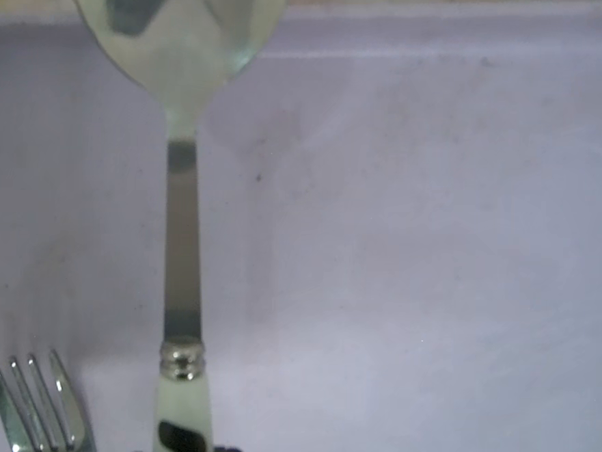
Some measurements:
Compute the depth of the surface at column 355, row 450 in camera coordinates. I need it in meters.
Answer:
0.151m
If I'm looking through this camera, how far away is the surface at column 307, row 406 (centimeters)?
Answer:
14.4cm
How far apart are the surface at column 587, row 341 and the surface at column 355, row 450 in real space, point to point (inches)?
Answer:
3.0in
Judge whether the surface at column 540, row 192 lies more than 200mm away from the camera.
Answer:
no
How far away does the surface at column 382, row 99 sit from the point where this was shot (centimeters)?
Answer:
13.2cm
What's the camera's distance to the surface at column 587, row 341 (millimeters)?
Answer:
163mm
